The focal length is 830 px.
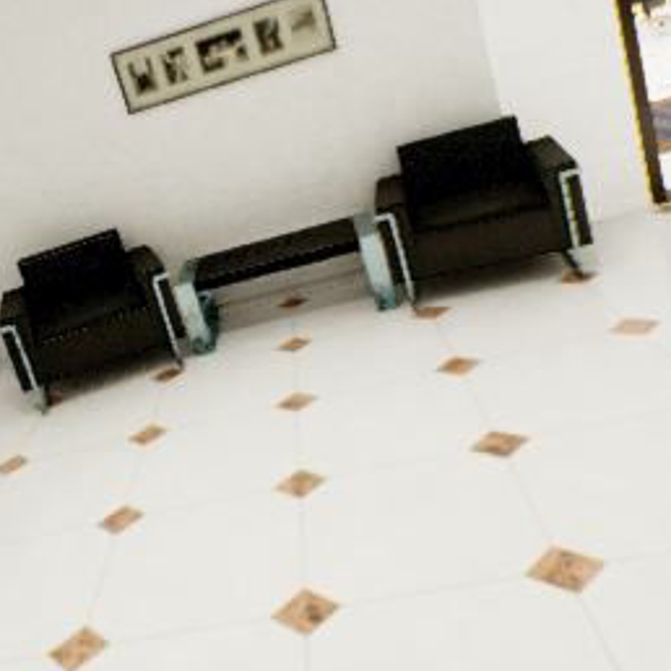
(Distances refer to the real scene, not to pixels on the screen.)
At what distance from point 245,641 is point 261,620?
0.31ft

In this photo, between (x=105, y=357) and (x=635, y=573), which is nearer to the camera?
(x=635, y=573)

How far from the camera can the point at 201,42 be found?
196 inches

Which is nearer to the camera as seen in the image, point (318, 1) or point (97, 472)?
point (97, 472)

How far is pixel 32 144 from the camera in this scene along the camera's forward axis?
16.8 feet

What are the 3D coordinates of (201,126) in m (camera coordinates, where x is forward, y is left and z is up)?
(5.17, 0.87, 1.34)

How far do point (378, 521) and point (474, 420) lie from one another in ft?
2.36

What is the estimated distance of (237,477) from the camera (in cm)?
351

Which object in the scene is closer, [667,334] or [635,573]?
[635,573]

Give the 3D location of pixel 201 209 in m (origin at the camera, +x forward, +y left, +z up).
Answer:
(5.35, 0.90, 0.84)

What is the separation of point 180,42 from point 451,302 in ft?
7.38

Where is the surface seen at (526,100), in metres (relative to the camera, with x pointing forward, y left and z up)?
(5.27, -1.08, 1.43)

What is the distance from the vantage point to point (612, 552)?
8.79 feet

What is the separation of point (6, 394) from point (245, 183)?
2076 mm

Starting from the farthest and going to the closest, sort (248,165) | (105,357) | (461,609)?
(248,165) → (105,357) → (461,609)

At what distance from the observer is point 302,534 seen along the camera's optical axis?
3.04m

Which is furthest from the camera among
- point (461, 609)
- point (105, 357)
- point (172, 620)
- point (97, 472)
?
point (105, 357)

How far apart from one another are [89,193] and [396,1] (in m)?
2.25

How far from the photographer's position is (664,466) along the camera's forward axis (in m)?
3.02

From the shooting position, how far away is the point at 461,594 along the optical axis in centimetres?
262

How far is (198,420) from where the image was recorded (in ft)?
13.5

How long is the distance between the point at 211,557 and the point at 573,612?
3.87 feet

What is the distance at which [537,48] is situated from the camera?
517 centimetres
